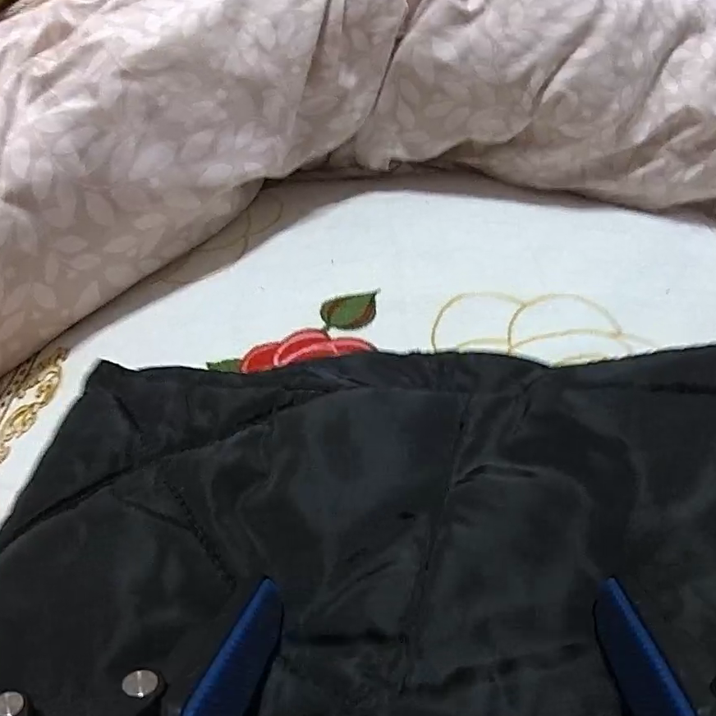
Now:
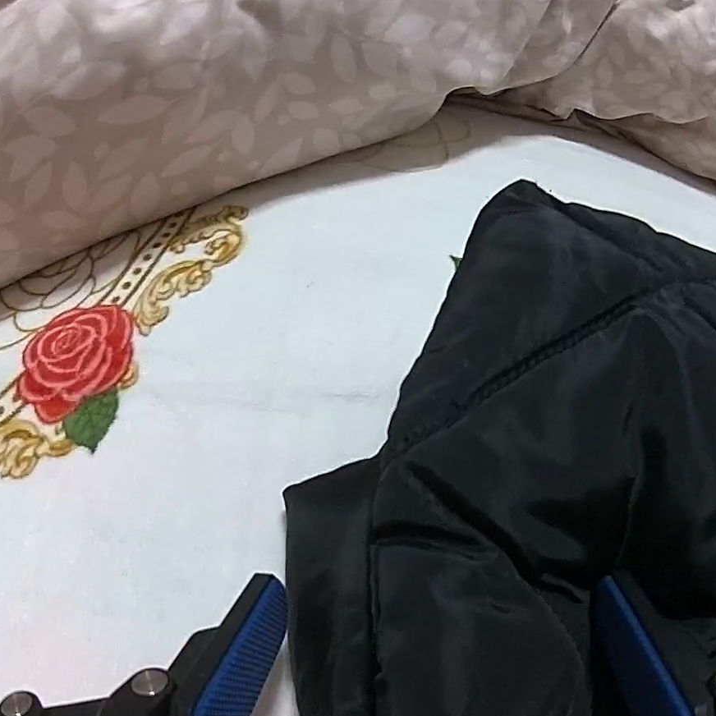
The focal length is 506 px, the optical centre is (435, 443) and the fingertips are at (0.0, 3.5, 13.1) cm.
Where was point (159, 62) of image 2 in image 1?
out of view
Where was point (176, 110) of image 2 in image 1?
out of view
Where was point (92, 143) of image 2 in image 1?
out of view
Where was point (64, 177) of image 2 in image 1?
out of view
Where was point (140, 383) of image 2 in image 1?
out of view
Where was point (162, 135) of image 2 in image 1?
out of view
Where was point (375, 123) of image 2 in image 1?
[166, 243]
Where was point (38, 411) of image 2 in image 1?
out of view
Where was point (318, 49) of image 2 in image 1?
[75, 211]
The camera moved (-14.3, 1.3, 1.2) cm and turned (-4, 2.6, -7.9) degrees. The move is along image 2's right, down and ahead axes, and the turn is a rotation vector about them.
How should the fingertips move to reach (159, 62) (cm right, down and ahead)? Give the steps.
Same point in image 1: out of view, so can't triangulate
Estimated depth ≈ 14.2 cm
Right of the camera ≈ -11.5 cm
Down from the camera ≈ -15.9 cm
Offset = (right, down, depth) − fingertips = (-11.5, -15.9, 14.2) − (0.0, 3.5, 13.1) = (-11.5, -19.4, 1.1) cm
Between the fingers? no
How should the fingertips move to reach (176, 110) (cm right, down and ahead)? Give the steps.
Same point in image 1: out of view, so can't triangulate
Estimated depth ≈ 16.7 cm
Right of the camera ≈ -11.5 cm
Down from the camera ≈ -14.9 cm
Offset = (right, down, depth) − fingertips = (-11.5, -14.9, 16.7) − (0.0, 3.5, 13.1) = (-11.5, -18.4, 3.6) cm
Between the fingers? no
